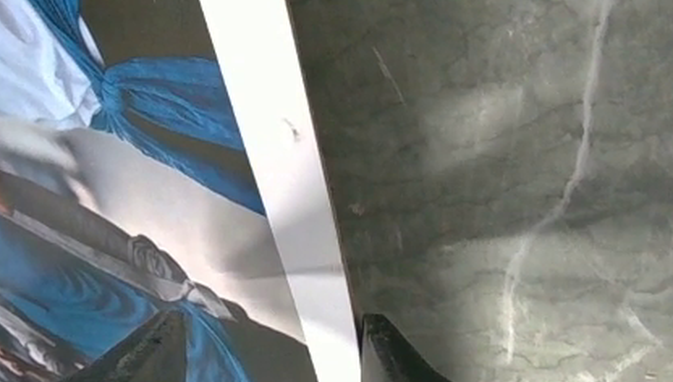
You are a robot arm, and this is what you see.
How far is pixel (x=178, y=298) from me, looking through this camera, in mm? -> Depth: 211 mm.
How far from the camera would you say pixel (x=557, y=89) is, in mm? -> 123 mm from the camera.
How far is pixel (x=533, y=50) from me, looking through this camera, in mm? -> Somewhere near 120 mm.
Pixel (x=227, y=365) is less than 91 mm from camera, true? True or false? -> False.
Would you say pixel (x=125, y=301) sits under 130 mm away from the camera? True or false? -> False.
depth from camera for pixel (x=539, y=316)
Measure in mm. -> Roughly 160 mm.
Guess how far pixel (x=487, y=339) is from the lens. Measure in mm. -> Somewhere near 172 mm.
